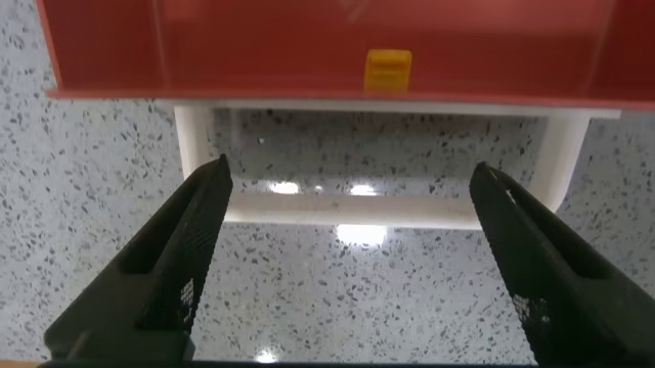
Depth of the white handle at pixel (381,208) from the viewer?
The camera's distance to the white handle at pixel (381,208) comes out to 14 cm.
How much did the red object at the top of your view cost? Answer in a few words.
Can't tell from the photo.
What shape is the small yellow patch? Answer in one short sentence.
It is roughly rectangular.
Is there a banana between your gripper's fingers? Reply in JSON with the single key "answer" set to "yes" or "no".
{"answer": "no"}
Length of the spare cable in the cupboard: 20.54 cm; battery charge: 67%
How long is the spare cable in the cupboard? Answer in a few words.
20.54 cm
